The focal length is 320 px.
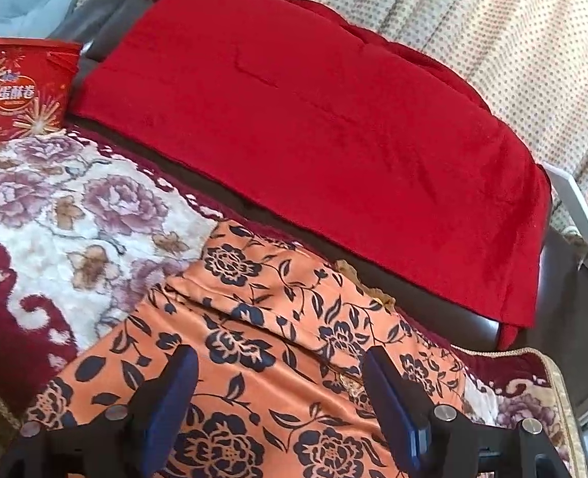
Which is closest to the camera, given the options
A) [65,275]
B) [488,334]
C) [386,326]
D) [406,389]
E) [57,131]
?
[406,389]

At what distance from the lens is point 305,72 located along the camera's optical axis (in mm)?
646

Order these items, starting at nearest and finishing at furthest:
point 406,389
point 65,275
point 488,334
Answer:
point 406,389, point 65,275, point 488,334

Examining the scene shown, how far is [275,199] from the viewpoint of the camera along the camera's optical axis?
59.6 cm

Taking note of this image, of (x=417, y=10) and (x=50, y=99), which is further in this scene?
(x=417, y=10)

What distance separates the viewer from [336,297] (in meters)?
0.387

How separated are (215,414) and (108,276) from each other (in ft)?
0.641

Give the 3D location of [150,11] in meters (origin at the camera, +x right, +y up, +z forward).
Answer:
(-0.375, 0.633, 0.630)

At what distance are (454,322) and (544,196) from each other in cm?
43.3

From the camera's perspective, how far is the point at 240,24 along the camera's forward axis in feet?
2.116

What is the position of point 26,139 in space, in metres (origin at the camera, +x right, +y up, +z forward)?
(-0.486, 0.197, 0.406)

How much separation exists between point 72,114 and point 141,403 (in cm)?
77.1

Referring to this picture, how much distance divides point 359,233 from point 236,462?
467 millimetres

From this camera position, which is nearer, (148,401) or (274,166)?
(148,401)

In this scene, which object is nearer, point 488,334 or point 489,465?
point 489,465

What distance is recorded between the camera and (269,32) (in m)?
0.650

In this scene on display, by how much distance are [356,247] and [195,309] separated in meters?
0.356

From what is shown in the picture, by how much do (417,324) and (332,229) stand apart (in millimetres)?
246

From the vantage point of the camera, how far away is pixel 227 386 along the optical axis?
24.6 cm

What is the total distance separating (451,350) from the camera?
56.1 cm

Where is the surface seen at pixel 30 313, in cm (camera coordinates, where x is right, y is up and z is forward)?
(-24.5, -6.4, 21.3)

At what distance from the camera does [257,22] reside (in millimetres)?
650

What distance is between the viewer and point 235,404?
234mm
